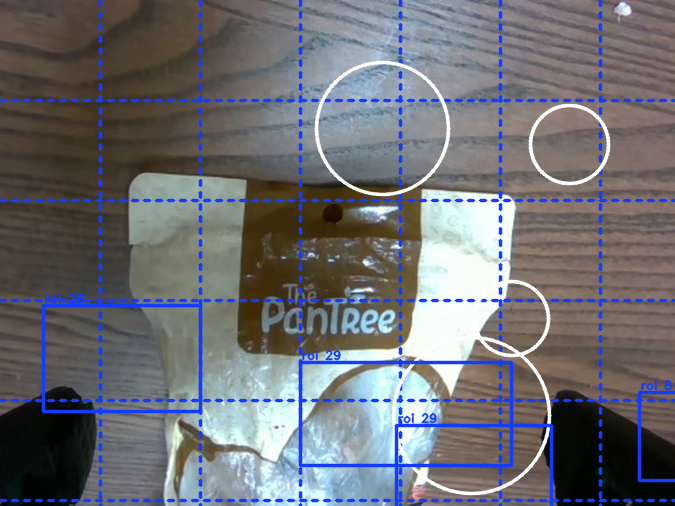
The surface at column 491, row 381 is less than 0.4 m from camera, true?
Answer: yep
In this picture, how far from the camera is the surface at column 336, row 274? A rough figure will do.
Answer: 0.17 m
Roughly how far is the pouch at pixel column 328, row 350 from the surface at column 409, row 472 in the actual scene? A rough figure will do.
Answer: 0.09 m
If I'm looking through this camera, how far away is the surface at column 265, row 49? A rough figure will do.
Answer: 0.17 m
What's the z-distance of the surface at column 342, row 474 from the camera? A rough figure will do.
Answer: 0.20 m
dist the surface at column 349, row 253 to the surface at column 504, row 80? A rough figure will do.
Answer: 0.09 m
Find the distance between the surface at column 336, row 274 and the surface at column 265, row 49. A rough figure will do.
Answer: 0.09 m
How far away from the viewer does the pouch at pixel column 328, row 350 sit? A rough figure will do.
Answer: 0.18 m
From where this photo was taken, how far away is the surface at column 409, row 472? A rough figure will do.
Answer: 0.23 m
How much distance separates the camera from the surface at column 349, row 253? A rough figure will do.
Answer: 0.17 m
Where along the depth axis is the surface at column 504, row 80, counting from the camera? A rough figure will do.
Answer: 0.19 m
